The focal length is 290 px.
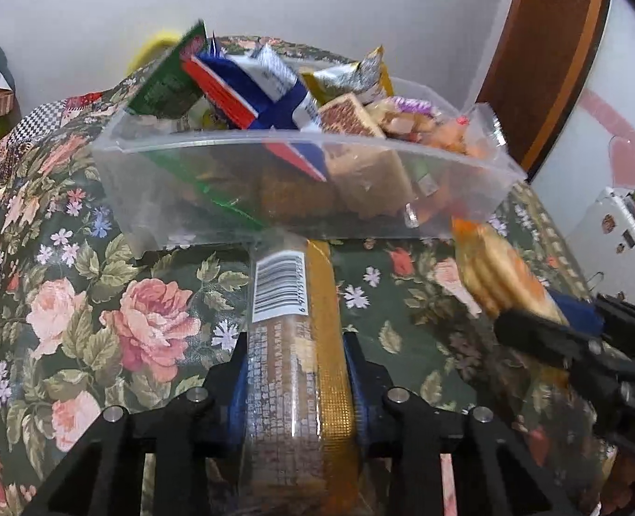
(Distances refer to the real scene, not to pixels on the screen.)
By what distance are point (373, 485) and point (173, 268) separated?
14.9 cm

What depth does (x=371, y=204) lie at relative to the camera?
0.16m

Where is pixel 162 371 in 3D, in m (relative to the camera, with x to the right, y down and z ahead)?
(-0.070, 0.052, 0.110)

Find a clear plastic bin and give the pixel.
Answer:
(299, 190)

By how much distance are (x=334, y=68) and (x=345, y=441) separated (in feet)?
0.82

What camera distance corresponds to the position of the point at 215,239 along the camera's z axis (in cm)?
15.3

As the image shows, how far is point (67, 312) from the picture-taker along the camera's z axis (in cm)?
11.3

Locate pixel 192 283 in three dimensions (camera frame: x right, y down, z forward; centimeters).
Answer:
(-6.6, 1.3, 14.1)

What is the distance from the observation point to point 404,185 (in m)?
0.15

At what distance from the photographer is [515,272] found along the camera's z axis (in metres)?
0.10

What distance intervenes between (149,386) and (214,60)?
14.6 centimetres

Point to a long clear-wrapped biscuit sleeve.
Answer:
(294, 340)

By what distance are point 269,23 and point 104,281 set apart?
4.957 feet

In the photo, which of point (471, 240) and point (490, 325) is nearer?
point (471, 240)

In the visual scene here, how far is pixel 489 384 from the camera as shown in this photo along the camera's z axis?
0.13 meters

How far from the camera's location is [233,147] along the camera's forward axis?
0.11 metres

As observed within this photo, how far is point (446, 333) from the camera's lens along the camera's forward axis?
0.15 metres

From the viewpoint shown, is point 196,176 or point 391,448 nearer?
point 391,448

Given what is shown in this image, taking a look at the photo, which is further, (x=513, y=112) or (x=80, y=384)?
(x=513, y=112)
